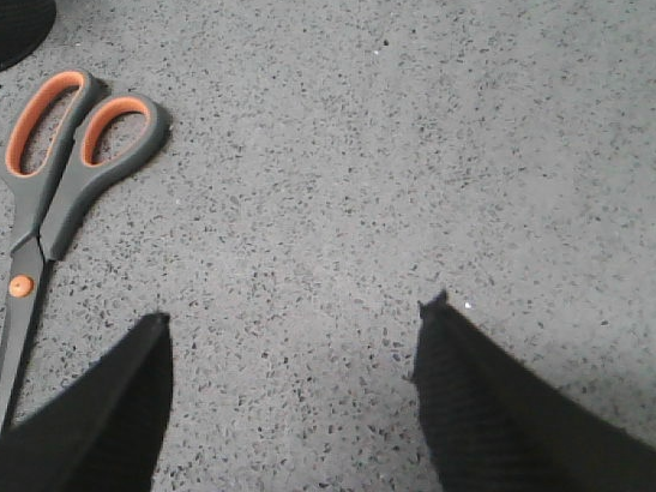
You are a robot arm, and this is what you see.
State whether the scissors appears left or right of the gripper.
Left

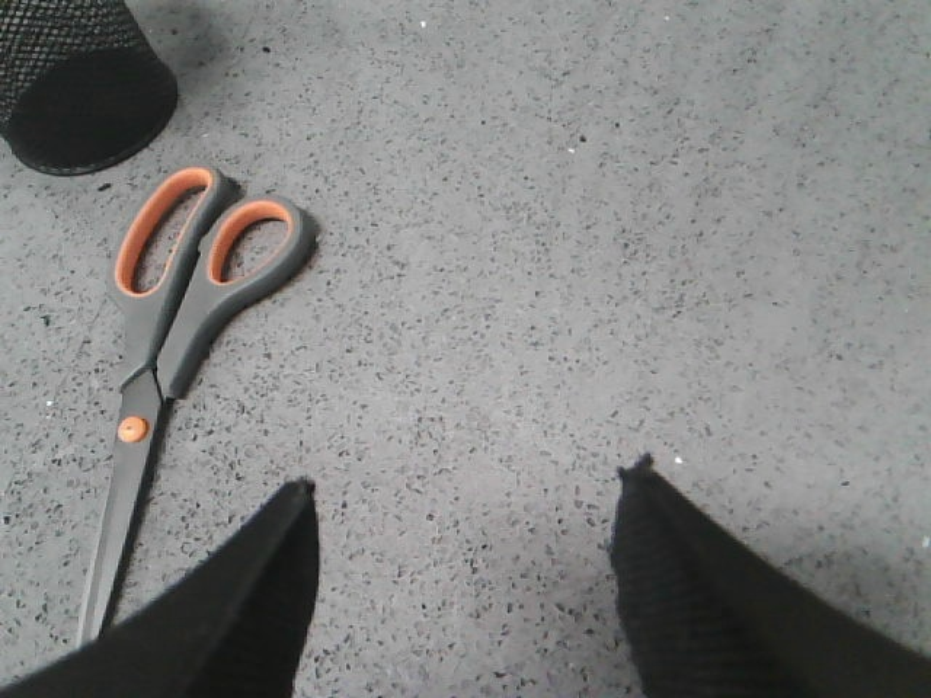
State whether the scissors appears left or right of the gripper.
Left

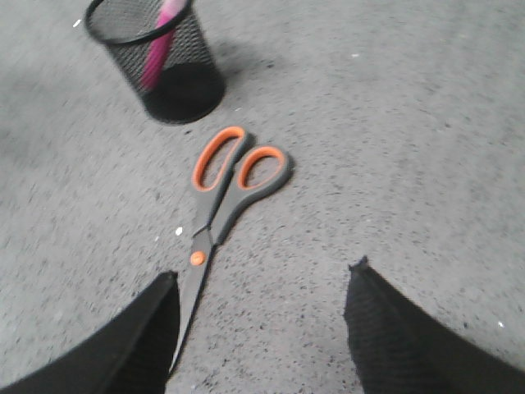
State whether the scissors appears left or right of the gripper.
Left

